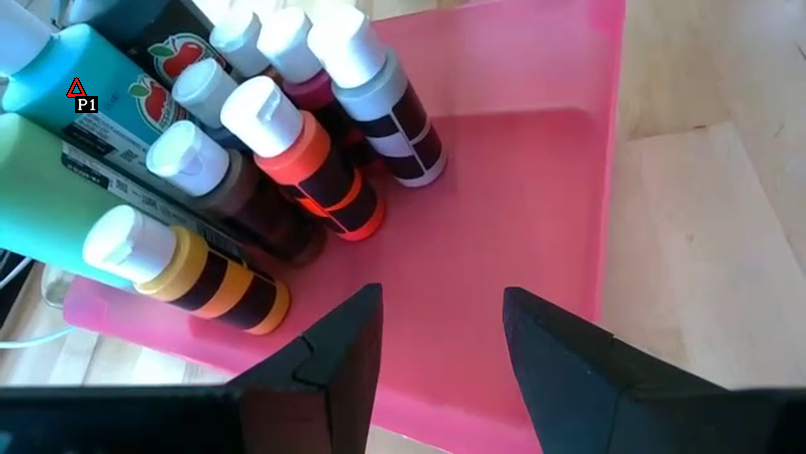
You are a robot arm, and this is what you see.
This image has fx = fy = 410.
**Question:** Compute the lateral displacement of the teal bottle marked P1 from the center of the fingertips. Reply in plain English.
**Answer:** For the teal bottle marked P1: 0.145 m to the left.

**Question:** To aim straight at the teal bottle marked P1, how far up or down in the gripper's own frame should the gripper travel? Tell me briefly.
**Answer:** Looks like 0.054 m up.

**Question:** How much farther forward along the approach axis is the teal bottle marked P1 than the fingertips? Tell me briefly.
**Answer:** Roughly 0.077 m.

